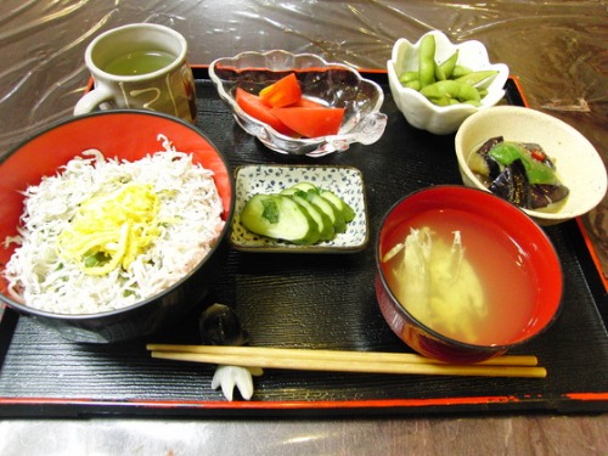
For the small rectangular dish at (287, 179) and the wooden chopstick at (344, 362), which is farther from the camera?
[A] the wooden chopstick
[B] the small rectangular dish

B

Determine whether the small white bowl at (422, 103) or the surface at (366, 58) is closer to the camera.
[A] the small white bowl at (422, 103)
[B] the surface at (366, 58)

A

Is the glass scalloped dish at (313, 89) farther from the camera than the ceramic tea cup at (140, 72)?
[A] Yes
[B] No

A

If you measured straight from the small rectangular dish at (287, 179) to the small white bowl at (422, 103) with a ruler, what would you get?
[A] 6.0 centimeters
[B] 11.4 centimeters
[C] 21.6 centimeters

B

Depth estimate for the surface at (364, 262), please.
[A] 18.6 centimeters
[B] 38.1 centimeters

B

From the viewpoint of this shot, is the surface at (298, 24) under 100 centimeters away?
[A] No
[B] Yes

B

